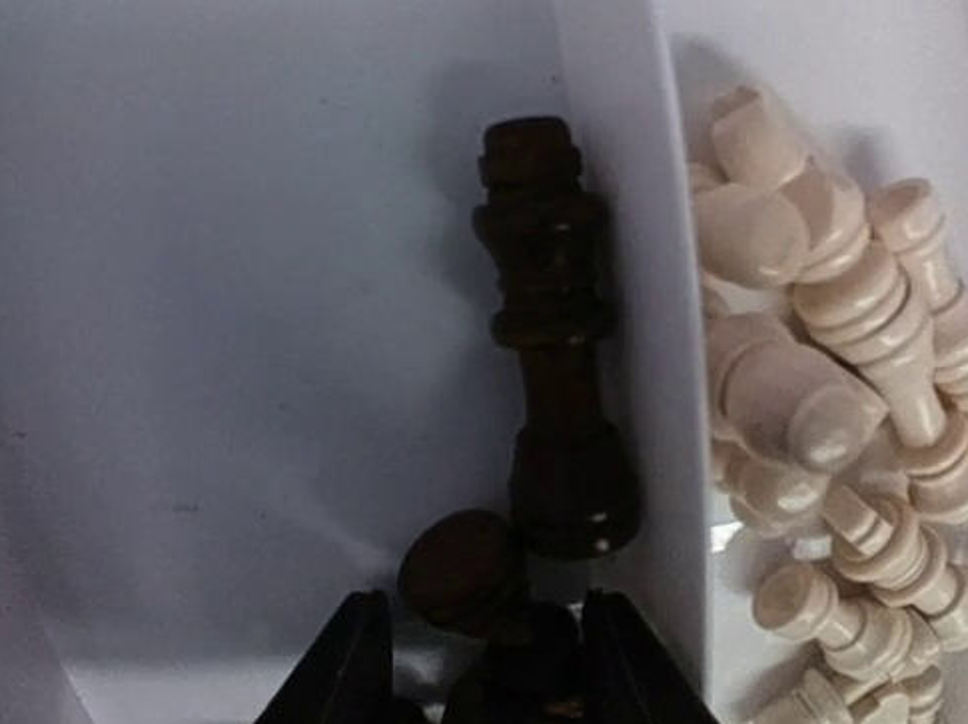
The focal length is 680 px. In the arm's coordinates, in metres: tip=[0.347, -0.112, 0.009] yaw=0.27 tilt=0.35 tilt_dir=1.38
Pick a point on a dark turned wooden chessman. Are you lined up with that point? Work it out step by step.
Dark turned wooden chessman: at (573, 481)
Going straight down, the gripper lands at: (487, 622)
Gap right in the picture ≈ 0.010 m
Gap up in the picture ≈ 0.027 m
Picture right, in the arm's axes = (cos(yaw), sin(yaw)) = (cos(0.27), sin(0.27)) = (0.964, 0.267)
Picture up, in the arm's axes = (-sin(yaw), cos(yaw)) = (-0.267, 0.964)
Move = gap right · picture right + gap up · picture up = 0.010 · (0.964, 0.267) + 0.027 · (-0.267, 0.964) = (0.002, 0.029) m
New position = tip + move = (0.347, -0.112) + (0.002, 0.029) = (0.349, -0.083) m
Distance to move = √(0.002² + 0.029²) = 0.029 m
Lined up (within 0.02 m)? 0.029 ≥ 0.02, so no
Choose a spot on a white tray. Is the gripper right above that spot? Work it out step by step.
White tray: at (178, 375)
Going straight down, the gripper lands at: (487, 622)
Gap right in the picture ≈ -0.042 m
Gap up in the picture ≈ 0.040 m
Picture right, in the arm's axes = (cos(yaw), sin(yaw)) = (cos(0.27), sin(0.27)) = (0.964, 0.267)
Picture up, in the arm's axes = (-sin(yaw), cos(yaw)) = (-0.267, 0.964)
Move = gap right · picture right + gap up · picture up = -0.042 · (0.964, 0.267) + 0.040 · (-0.267, 0.964) = (-0.051, 0.027) m
New position = tip + move = (0.347, -0.112) + (-0.051, 0.027) = (0.296, -0.085) m
Distance to move = √((-0.051)² + 0.027²) = 0.058 m
Lined up (within 0.02 m)? 0.058 ≥ 0.02, so no
